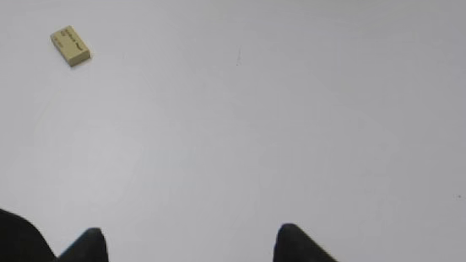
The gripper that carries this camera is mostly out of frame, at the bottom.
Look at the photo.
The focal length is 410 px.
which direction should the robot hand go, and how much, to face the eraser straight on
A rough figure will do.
You'd go 106 mm left and 27 mm up.
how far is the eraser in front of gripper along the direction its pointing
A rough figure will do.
285 mm ahead.
